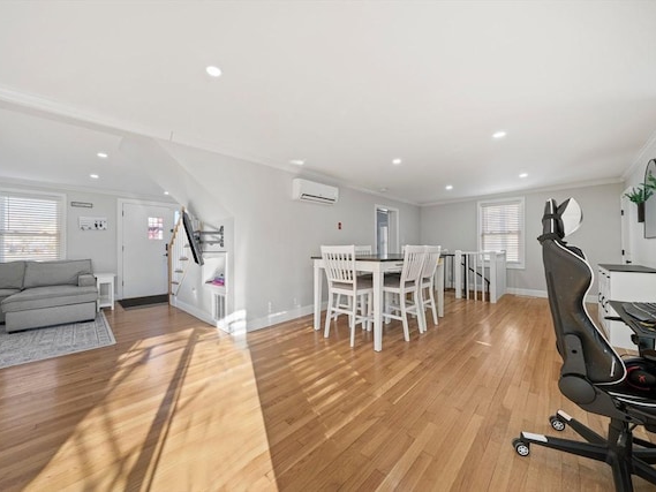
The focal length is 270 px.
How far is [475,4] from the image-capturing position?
53.0 inches

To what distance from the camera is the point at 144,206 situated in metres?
5.52

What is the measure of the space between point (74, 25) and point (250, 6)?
0.99 metres

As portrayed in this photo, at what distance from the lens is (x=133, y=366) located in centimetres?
240

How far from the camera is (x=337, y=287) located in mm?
3325

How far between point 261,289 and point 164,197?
145 inches

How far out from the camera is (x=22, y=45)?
150 cm

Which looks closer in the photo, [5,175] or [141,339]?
[141,339]

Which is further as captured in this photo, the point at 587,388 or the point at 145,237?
the point at 145,237

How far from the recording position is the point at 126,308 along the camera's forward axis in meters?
4.55

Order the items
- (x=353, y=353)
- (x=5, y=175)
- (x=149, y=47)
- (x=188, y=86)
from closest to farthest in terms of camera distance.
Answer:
1. (x=149, y=47)
2. (x=188, y=86)
3. (x=353, y=353)
4. (x=5, y=175)

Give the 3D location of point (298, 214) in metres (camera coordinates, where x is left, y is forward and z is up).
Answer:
(0.48, 4.12, 0.48)

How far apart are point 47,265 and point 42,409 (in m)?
3.53

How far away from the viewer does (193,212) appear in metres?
4.00

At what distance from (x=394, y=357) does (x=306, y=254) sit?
2103 millimetres

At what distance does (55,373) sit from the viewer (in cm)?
222

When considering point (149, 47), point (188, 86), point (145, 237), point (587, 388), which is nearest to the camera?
point (587, 388)

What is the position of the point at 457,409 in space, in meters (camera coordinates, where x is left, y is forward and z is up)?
(-0.87, 1.86, -1.11)

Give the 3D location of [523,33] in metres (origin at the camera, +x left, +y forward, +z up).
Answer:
(-1.08, 1.54, 1.18)

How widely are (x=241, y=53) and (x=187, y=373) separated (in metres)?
2.51

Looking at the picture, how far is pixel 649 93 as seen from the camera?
2.22 meters

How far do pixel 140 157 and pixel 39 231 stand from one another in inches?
126

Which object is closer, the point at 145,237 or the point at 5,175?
the point at 5,175
